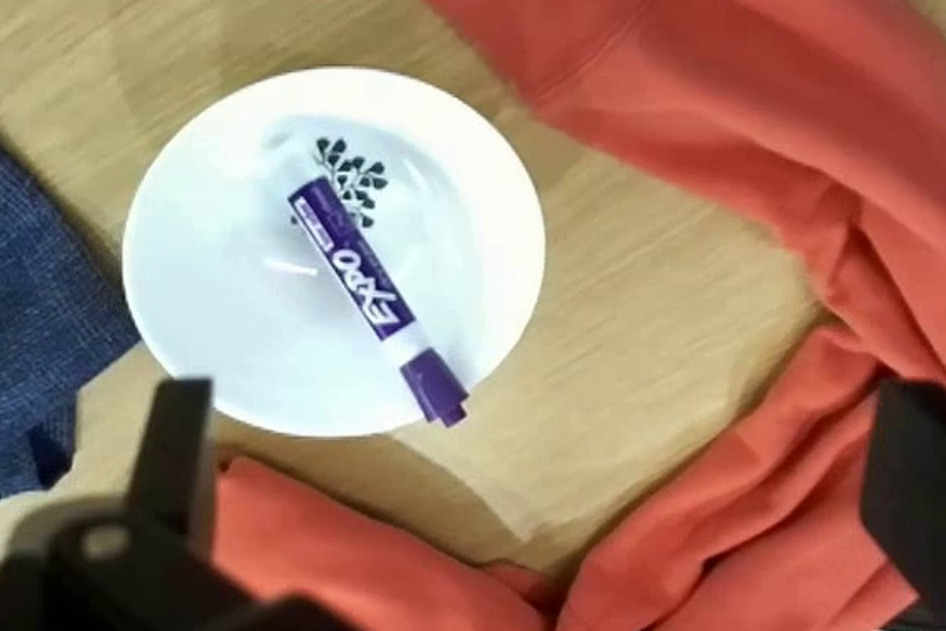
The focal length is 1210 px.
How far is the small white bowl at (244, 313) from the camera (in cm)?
42.7
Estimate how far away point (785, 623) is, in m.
0.569
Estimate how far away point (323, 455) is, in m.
0.549
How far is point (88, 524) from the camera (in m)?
0.116
